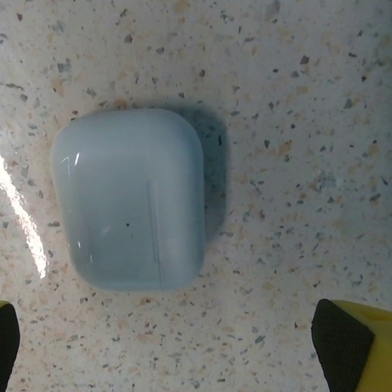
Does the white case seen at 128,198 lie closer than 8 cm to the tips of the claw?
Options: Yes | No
Yes
